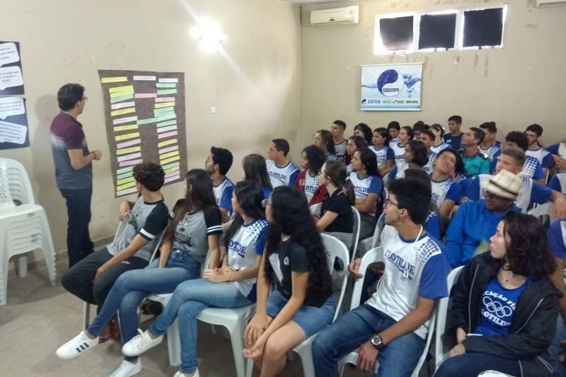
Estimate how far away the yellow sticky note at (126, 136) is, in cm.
401.2
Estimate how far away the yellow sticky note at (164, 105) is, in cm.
439.1
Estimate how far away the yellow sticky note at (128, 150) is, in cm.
405.9
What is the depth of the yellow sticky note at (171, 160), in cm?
453.7
